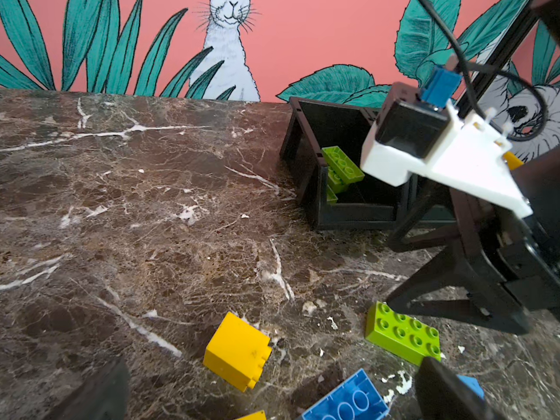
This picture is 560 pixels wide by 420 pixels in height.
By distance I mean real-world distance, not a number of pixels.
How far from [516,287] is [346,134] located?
33.3 cm

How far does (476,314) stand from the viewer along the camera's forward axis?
199 mm

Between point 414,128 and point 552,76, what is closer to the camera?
point 414,128

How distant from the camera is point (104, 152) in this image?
355mm

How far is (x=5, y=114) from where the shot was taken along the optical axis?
0.351 meters

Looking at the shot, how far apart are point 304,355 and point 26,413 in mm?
199

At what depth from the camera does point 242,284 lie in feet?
0.947

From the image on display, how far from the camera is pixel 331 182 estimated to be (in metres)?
0.401

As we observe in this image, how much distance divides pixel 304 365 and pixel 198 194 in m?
0.208

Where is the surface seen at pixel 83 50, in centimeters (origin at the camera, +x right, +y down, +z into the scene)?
(-29.0, -21.9, 41.7)

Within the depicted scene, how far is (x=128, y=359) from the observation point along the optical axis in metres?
0.222

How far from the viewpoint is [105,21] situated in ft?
1.329

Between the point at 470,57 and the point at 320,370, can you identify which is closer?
the point at 320,370

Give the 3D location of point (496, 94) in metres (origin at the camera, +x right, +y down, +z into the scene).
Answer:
(0.546, -0.274, 0.763)

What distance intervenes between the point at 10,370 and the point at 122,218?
0.470 feet

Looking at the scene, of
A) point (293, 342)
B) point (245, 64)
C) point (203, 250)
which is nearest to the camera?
point (293, 342)

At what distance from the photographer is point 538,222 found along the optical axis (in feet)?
0.554

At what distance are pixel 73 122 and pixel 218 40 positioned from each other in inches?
9.95

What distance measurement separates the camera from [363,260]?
0.353m

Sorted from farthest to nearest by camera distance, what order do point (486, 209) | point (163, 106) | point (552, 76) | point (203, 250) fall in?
point (552, 76) → point (163, 106) → point (203, 250) → point (486, 209)

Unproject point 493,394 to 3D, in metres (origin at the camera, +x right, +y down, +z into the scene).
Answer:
(0.197, 0.161, 0.284)

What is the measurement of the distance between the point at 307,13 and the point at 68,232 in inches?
19.04

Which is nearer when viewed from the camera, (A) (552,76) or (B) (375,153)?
(B) (375,153)
